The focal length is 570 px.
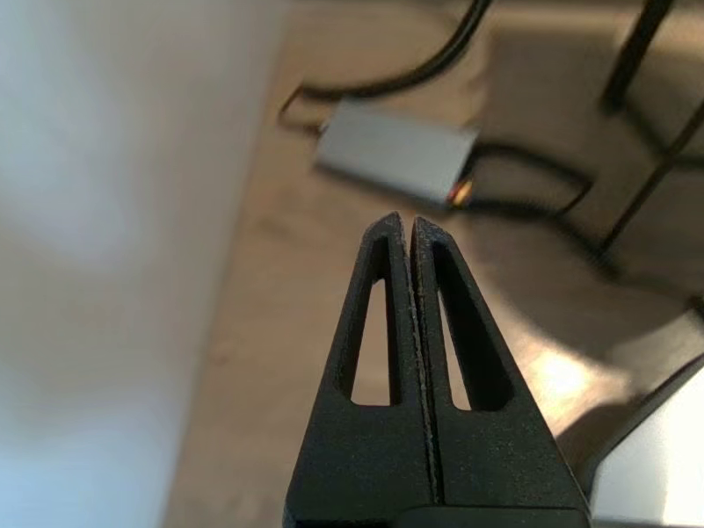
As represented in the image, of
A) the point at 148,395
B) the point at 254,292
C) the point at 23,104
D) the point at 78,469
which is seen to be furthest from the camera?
the point at 254,292

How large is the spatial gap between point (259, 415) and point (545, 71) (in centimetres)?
70.8

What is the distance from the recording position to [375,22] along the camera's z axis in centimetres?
102.5

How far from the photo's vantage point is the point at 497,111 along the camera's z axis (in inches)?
36.27

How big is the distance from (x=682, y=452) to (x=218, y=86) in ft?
2.314

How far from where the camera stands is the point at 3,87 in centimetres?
43.7

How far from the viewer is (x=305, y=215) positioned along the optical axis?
2.986ft

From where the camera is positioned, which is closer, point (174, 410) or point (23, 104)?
point (23, 104)

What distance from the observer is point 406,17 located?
101.9 centimetres

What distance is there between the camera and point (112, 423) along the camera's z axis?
2.111 feet

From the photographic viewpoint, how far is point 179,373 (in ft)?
2.600

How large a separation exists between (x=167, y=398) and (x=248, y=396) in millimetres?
113

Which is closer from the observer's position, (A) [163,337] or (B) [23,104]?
(B) [23,104]

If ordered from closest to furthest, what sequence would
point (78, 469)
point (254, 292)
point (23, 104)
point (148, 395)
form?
point (23, 104), point (78, 469), point (148, 395), point (254, 292)

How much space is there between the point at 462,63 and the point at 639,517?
29.39 inches

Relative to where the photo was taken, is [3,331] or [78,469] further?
[78,469]

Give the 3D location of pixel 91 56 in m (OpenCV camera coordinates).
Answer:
(-0.244, -0.195, 0.533)

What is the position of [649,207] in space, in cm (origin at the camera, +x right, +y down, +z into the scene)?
(43.5, -8.2, 82.3)

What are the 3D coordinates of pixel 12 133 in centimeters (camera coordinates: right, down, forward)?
(-26.8, -10.3, 45.0)

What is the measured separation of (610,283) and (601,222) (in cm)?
9.3

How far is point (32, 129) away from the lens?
47.2cm

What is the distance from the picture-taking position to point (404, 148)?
872mm

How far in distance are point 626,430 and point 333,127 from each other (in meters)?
0.613
